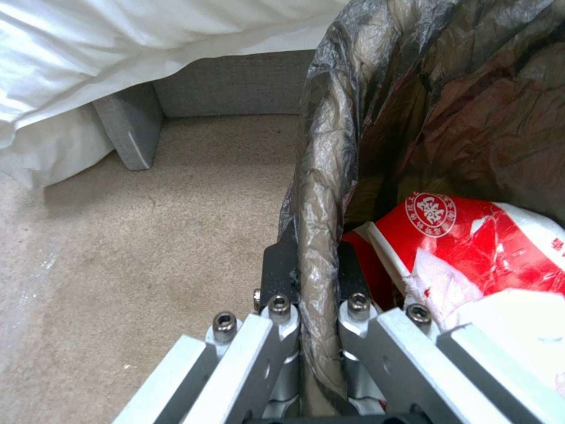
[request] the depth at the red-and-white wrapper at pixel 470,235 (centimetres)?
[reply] 20.3 centimeters
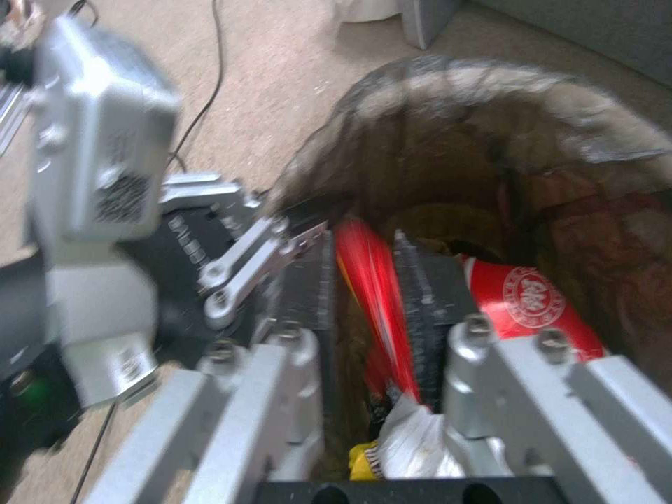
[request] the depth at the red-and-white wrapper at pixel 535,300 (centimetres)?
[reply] 23.9 centimeters
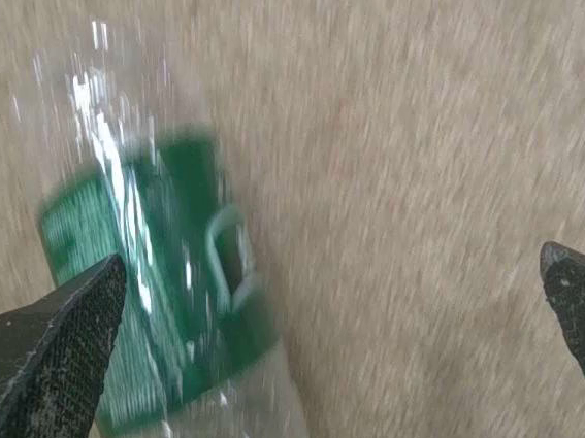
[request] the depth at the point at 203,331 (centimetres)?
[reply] 16.3 centimeters
